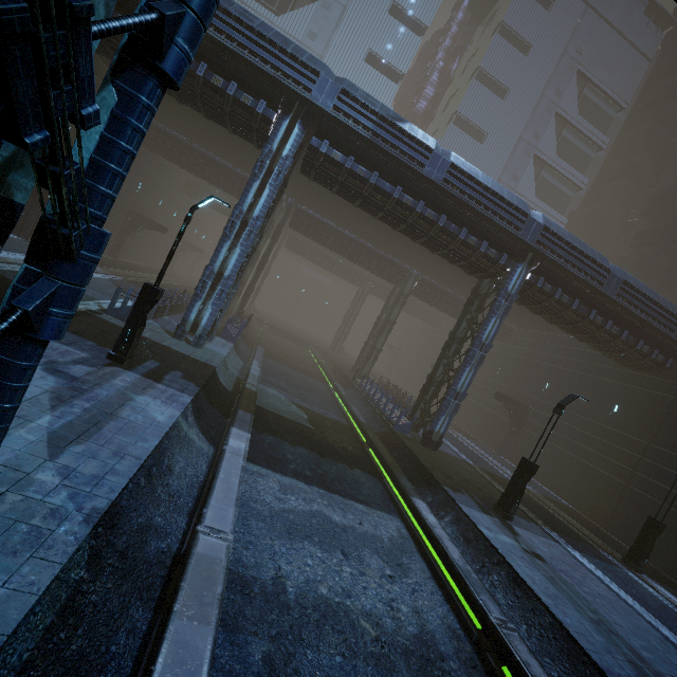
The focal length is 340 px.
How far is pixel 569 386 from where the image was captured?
89.3ft

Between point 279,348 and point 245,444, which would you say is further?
point 279,348

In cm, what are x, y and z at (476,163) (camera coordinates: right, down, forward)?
(1752, -2222, 4297)

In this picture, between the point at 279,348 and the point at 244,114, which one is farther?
the point at 279,348

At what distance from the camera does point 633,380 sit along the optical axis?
22.9m

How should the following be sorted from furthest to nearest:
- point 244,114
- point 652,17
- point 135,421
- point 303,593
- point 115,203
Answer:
point 652,17, point 115,203, point 244,114, point 135,421, point 303,593

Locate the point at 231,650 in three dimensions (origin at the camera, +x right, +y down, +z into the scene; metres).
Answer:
(-1.59, 4.61, 5.00)

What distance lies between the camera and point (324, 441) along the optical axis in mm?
15305

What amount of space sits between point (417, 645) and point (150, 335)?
532 inches

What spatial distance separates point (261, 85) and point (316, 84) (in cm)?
236

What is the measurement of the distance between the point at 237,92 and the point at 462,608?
19.8 meters

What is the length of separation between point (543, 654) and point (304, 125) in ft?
63.8

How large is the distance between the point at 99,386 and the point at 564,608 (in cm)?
1291

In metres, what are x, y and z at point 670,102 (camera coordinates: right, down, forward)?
(46.08, -32.85, 47.03)

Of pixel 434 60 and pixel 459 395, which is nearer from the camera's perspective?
pixel 459 395

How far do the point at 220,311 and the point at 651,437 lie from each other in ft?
86.8

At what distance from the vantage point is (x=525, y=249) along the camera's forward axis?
18.0 meters

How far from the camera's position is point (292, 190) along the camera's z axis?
2764 centimetres

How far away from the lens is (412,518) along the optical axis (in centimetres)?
1152

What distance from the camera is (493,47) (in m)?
41.4

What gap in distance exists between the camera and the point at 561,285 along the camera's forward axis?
18734mm

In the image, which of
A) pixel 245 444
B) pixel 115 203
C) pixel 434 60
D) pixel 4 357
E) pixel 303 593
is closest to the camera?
pixel 4 357

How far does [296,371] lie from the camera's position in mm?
27969
